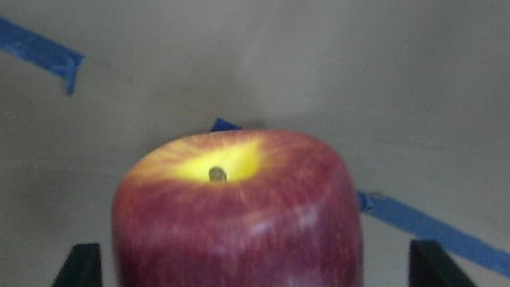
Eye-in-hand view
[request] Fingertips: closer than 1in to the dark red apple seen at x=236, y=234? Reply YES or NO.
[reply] NO
